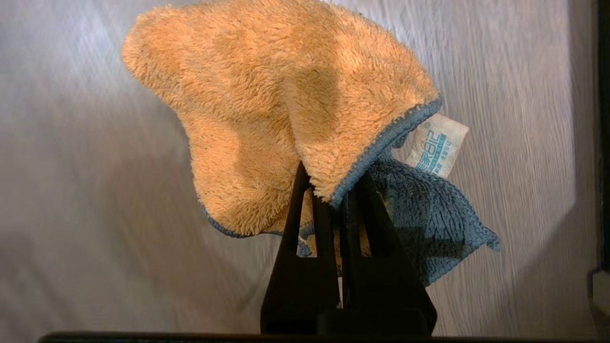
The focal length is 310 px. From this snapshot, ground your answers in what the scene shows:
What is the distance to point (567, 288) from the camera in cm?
46.1

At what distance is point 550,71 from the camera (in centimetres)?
36.6

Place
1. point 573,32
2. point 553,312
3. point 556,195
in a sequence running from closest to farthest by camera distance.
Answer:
point 573,32 → point 556,195 → point 553,312

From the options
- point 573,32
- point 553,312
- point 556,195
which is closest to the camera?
point 573,32

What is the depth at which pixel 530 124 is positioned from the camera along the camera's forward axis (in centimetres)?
38.3

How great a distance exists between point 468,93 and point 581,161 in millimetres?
194

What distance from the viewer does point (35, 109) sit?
1.166 ft

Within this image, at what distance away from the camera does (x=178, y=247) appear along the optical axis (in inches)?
16.22

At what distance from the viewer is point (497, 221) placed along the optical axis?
0.416 metres

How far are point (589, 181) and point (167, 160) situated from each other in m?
0.564

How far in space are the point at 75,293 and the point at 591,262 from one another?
0.766 m

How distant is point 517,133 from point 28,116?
60.0 centimetres

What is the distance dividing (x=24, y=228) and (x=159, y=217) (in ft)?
0.590

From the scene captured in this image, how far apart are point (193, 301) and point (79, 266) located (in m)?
0.162

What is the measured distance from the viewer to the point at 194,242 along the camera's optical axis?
41.0 centimetres

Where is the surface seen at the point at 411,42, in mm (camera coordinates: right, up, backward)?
(126, 144, -348)

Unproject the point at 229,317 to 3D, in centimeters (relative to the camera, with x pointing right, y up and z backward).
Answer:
(-10.5, -22.2, -44.9)

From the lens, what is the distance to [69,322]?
17.51 inches

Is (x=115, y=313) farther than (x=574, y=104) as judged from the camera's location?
Yes

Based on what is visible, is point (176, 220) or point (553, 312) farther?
point (553, 312)

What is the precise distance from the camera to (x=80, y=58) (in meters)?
0.341

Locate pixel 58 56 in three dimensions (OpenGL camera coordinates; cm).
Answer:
(-27.0, 12.4, -34.0)
